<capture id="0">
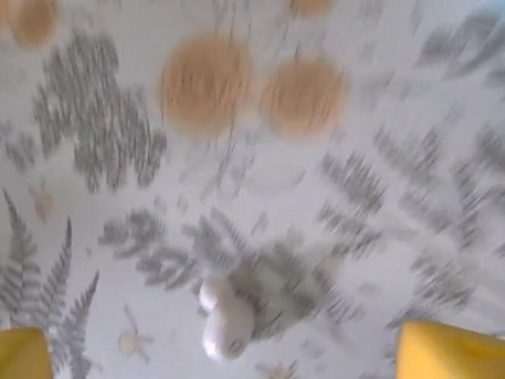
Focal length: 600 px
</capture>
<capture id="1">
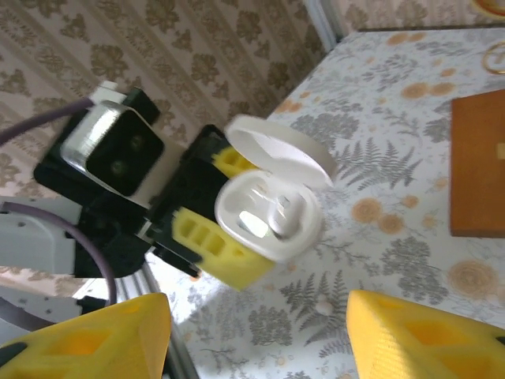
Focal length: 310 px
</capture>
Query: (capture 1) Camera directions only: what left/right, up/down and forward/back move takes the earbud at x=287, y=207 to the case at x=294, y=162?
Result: right 4 mm, up 22 mm, forward 4 mm
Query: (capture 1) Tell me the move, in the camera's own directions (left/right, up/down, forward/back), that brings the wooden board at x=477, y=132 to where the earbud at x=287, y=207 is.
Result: left 267 mm, down 81 mm, back 238 mm
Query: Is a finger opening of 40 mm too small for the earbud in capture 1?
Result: no
